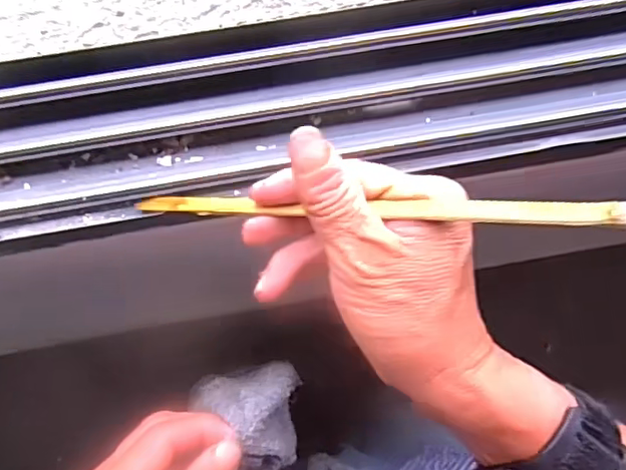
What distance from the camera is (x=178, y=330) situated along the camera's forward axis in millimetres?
1556

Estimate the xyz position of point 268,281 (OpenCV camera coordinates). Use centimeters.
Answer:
(-2.2, 2.2, 28.1)

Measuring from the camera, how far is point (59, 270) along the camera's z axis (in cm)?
140.2

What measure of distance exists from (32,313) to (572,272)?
1.29m

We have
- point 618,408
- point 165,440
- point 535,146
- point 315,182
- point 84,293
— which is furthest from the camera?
point 84,293

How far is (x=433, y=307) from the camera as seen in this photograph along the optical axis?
248 mm

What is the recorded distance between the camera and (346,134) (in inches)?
13.54

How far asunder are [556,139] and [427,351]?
173 mm

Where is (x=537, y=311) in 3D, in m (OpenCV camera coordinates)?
(0.522, 0.177, 1.371)

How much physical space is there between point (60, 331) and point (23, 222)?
125.9cm

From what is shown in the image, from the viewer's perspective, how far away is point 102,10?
35.8 cm

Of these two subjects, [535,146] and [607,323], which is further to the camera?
[607,323]

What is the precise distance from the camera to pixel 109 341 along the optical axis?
150.6cm

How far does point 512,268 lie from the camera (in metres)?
1.39

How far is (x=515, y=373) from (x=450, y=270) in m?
0.06

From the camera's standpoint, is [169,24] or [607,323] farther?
[607,323]

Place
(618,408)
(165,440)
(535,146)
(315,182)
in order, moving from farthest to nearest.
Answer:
1. (618,408)
2. (535,146)
3. (165,440)
4. (315,182)

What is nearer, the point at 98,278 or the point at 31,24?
the point at 31,24

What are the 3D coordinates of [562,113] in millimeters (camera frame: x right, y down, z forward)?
(148, -72, 348)

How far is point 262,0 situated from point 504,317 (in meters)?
1.15

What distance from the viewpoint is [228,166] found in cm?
33.1

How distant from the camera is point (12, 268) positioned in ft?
4.35

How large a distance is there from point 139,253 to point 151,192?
1.23 m
